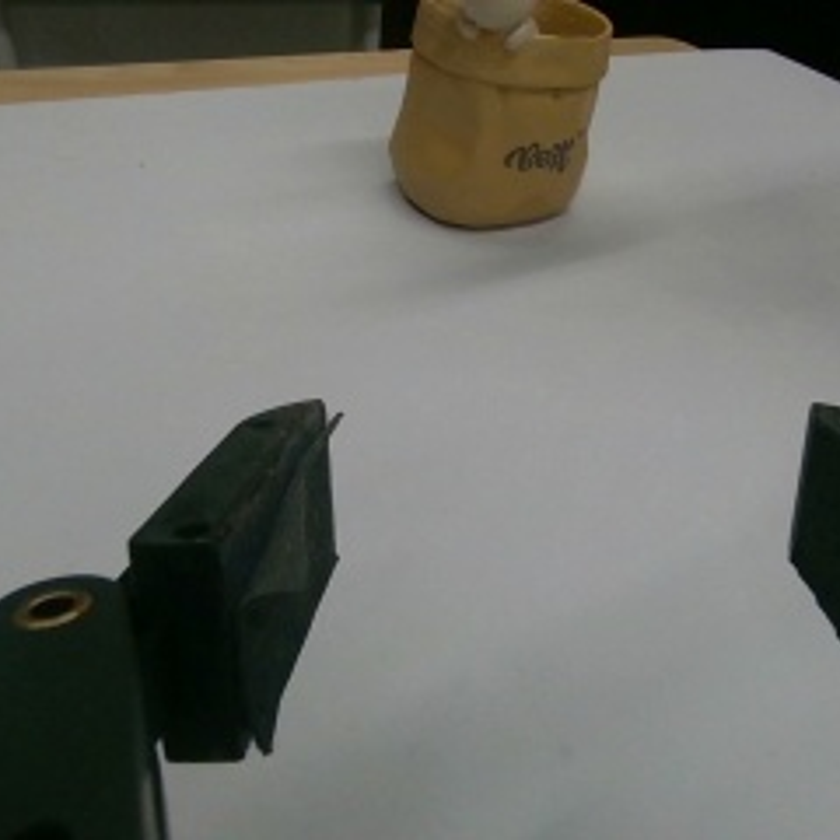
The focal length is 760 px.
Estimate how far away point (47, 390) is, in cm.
21.3
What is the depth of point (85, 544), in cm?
17.8
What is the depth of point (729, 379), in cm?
27.2
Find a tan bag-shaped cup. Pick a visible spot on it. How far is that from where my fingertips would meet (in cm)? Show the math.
Where the fingertips would meet: pixel (555, 471), depth ≈ 11.4 cm
Tan bag-shaped cup: pixel (488, 148), depth ≈ 29.5 cm
Forward = object depth − fingertip depth = 29.5 − 11.4 = 18.1 cm
Right of the fingertips ≈ -1.1 cm
Down from the fingertips ≈ -11.3 cm
Total distance = √(forward² + right² + down²) = √(18.1² + (-1.1)² + (-11.3)²) = 21.4 cm
